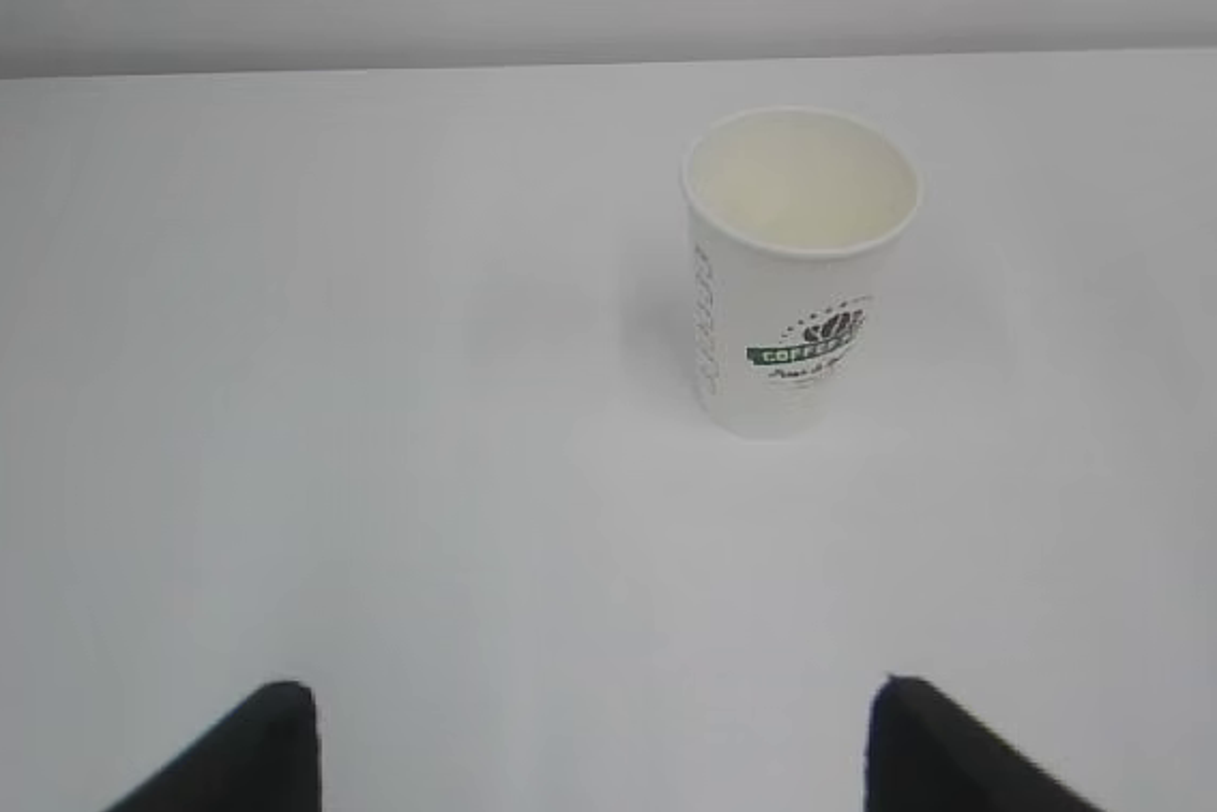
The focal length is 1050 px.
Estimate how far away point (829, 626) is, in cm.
40.5
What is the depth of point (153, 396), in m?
0.48
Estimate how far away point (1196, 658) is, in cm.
38.8
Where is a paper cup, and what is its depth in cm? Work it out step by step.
Location: (803, 194)
Opposite edges: (801, 108), (801, 428)
Apparent size = 428 - 108 = 320 px
Actual size ≈ 13.0 cm
Depth = focal length * actual size / apparent size = 1050 * 13.0 / 320 = 42.7 cm
